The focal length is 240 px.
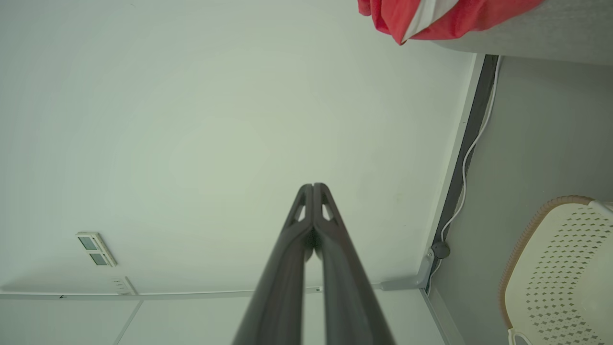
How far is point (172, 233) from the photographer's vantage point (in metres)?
0.759

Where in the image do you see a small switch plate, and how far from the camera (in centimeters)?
(96, 248), 77.6 centimeters

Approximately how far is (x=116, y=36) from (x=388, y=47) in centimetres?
59.7

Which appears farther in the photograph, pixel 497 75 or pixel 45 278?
pixel 45 278

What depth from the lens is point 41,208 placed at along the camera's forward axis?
690 millimetres

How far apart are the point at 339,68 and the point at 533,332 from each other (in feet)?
2.054

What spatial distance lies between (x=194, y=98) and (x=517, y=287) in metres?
0.763

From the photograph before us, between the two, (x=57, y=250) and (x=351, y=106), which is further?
(x=57, y=250)

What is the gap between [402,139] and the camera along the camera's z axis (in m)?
0.650

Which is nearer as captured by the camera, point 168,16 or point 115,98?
point 168,16

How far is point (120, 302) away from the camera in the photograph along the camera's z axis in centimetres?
86.9

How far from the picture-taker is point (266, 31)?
1.670 feet

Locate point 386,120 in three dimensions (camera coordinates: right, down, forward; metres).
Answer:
(0.210, -0.133, 0.622)

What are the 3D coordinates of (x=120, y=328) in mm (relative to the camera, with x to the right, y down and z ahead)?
(-648, 551, 789)

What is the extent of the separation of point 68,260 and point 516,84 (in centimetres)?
143.6

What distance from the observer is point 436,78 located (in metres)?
0.574

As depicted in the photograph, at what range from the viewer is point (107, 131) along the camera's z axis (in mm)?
586

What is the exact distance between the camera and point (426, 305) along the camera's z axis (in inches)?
32.47
